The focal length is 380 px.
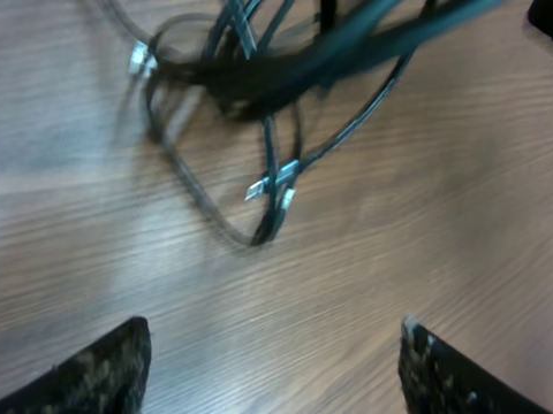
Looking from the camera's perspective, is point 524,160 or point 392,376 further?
point 524,160

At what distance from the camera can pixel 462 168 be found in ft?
1.039

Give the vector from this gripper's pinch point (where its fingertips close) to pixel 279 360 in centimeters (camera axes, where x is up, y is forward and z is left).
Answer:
(-6.3, 13.9, -0.2)

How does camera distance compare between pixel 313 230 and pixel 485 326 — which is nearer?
pixel 313 230

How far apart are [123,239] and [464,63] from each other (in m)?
0.310

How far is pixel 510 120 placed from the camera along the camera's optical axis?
350 millimetres

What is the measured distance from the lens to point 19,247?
0.578 ft

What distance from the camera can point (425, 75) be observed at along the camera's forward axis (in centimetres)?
30.0

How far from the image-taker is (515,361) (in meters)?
0.342

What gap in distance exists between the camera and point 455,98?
12.43 inches

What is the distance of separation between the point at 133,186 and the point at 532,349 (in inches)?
15.29

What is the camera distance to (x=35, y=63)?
181mm

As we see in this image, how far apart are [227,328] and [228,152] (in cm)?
10.4

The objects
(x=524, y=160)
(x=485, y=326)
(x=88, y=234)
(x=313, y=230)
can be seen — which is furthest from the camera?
(x=524, y=160)

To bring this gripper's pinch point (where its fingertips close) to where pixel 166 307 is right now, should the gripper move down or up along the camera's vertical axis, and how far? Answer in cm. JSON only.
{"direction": "down", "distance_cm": 2.1}

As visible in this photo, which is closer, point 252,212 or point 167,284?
point 167,284

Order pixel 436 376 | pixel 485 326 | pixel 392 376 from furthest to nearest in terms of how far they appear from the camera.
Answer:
pixel 485 326, pixel 392 376, pixel 436 376

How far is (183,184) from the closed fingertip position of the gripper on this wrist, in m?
0.136

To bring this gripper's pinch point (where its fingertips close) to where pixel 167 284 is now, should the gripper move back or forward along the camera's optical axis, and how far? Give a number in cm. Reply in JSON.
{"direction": "forward", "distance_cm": 11.1}

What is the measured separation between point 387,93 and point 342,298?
0.155 metres

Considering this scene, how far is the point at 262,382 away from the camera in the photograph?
9.00 inches

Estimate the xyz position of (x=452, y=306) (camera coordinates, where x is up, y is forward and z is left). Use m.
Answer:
(-0.082, 0.306, -0.145)

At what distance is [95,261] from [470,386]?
0.586ft

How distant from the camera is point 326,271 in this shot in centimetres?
25.2

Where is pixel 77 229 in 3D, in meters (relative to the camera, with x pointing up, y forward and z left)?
(-0.011, 0.187, 0.099)

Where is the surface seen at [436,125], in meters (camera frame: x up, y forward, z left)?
(0.066, 0.304, -0.131)

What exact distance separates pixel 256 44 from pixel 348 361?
22.0cm
